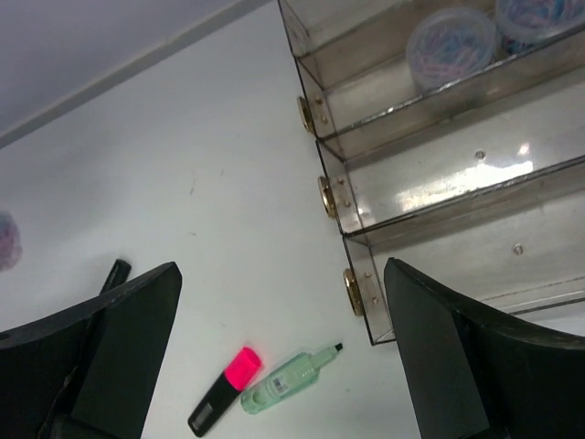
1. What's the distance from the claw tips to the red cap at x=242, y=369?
Approximately 22.4 cm
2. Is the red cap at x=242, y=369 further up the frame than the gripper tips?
No
